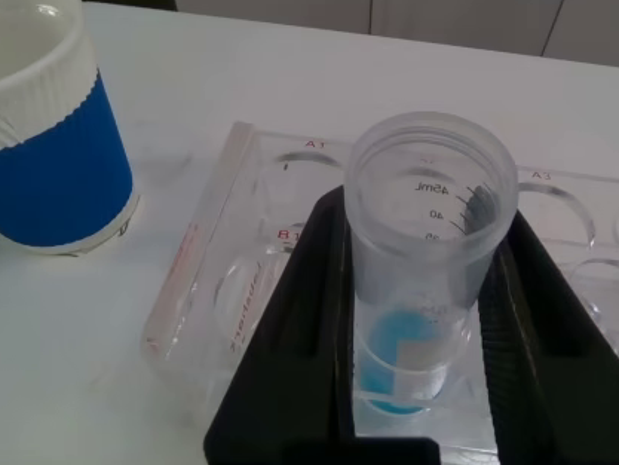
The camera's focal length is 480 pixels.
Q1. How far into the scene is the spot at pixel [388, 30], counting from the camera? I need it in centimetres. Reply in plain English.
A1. The depth is 104.8 cm.

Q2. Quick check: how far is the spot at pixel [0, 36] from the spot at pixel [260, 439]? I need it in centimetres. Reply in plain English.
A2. They're about 17.9 cm apart.

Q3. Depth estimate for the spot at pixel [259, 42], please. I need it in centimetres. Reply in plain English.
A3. About 30.7 cm from the camera.

